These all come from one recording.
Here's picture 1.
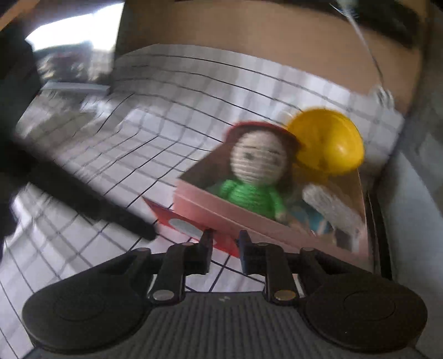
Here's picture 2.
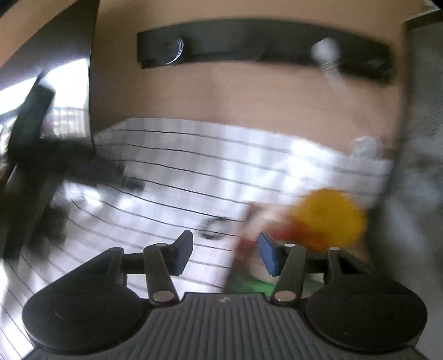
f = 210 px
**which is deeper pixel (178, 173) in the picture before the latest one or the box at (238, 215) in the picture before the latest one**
Pixel (178, 173) in the picture before the latest one

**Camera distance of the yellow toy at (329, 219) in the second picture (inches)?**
8.7 inches

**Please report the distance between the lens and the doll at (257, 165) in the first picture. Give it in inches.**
6.9 inches

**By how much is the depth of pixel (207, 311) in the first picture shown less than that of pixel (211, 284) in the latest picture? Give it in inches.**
8.5 inches

